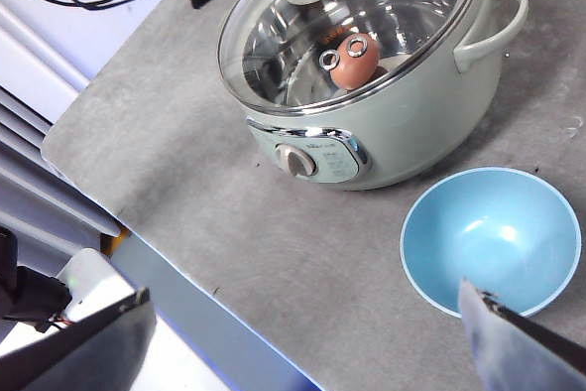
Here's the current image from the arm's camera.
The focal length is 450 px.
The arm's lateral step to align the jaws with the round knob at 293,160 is fourteen millimetres to the left.
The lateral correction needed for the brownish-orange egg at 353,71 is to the right.
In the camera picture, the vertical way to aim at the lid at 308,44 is up.
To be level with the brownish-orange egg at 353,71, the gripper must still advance three hundred twenty-nine millimetres.
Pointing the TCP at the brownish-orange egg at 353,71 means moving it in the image up.
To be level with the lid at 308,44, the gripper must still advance four hundred eight millimetres.
